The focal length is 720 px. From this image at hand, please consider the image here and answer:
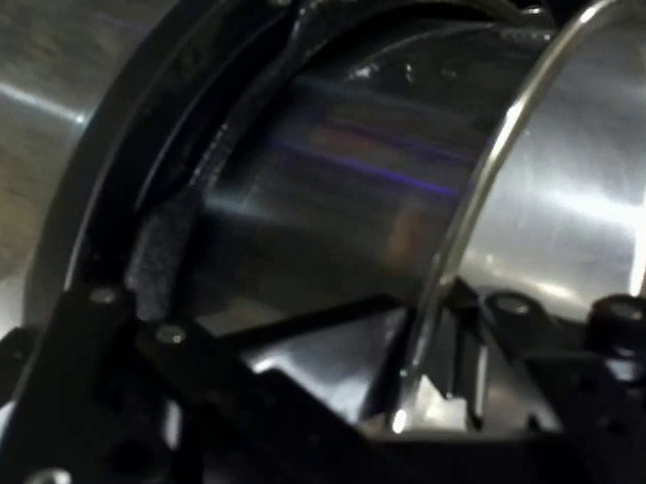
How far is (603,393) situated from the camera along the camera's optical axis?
4.02 inches

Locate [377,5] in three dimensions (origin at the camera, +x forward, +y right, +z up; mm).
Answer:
(188, 14, 63)

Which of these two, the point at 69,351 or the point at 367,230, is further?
the point at 367,230

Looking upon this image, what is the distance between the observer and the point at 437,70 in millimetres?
176

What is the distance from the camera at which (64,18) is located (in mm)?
205

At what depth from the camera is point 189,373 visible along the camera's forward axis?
0.353 feet

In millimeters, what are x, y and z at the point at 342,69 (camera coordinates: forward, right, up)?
(184, 5, 45)

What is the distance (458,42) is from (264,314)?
0.086 metres

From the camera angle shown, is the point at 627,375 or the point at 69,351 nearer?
the point at 69,351

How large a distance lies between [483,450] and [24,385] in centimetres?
6.5

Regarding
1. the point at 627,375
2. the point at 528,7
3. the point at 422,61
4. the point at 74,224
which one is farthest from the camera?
the point at 528,7

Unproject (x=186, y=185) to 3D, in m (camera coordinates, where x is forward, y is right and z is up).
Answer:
(0.170, -0.033, 0.014)

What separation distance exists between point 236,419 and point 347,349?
0.161 ft

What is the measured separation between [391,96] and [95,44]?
8.2cm

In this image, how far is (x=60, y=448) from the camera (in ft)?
0.298

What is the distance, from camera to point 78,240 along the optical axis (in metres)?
0.159

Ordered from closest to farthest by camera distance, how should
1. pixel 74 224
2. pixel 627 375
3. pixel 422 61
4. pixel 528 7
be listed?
pixel 627 375 → pixel 74 224 → pixel 422 61 → pixel 528 7

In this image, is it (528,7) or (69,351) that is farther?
(528,7)

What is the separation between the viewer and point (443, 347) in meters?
0.150

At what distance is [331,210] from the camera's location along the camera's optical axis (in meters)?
0.162

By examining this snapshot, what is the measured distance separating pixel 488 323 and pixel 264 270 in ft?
0.180

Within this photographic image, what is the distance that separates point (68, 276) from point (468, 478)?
10.3 cm

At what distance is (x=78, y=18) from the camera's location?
20.0 cm
